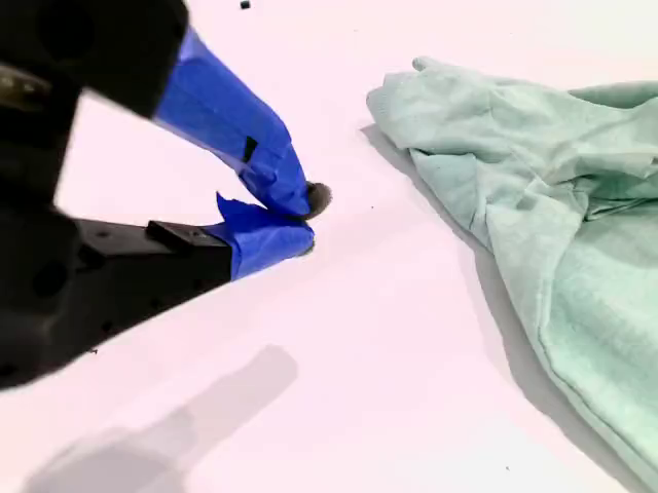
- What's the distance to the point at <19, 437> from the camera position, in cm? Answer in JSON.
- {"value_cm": 10}
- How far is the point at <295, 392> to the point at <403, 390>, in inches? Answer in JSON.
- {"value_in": 1}
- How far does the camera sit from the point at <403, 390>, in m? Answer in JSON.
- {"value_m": 0.10}
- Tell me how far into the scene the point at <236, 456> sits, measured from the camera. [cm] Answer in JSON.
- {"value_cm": 9}
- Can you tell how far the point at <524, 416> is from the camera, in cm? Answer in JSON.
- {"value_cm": 9}
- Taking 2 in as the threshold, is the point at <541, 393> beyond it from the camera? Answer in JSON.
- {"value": true}
